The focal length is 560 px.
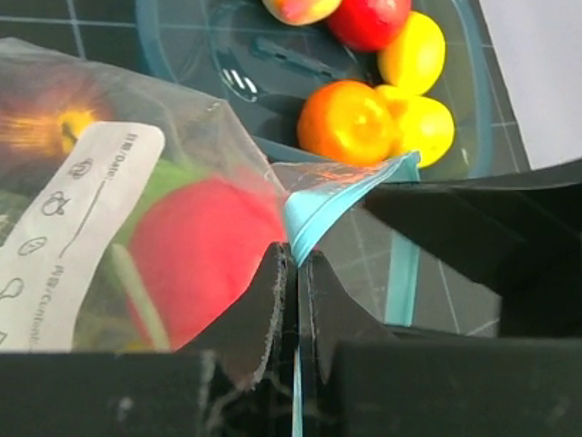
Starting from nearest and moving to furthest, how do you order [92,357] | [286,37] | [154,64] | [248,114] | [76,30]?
1. [92,357]
2. [154,64]
3. [76,30]
4. [248,114]
5. [286,37]

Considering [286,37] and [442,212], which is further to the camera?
[286,37]

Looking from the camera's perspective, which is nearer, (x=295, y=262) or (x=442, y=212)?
(x=295, y=262)

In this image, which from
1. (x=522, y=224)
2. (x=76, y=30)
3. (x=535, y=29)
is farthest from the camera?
(x=535, y=29)

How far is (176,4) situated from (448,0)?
0.285 m

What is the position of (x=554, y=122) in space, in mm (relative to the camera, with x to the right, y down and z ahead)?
(358, -131, 742)

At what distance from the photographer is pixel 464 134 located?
0.542 metres

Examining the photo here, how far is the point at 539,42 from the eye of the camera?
0.738 m

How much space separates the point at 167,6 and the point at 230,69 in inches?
2.67

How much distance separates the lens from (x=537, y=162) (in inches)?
30.00

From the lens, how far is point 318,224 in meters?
0.139

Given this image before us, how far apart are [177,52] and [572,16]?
545mm

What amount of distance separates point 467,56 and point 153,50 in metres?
0.359

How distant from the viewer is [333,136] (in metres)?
0.437

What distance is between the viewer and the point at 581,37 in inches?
27.43

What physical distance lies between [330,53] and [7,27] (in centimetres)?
28.1

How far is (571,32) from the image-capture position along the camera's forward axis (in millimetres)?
705

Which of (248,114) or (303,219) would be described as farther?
(248,114)

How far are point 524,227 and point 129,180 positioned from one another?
0.152 m

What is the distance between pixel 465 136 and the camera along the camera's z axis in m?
0.540

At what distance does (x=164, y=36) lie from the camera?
0.424 m

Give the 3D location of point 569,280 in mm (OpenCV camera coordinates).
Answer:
(107, 24, 211)

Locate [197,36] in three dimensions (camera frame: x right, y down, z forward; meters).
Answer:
(-0.074, -0.145, 0.443)
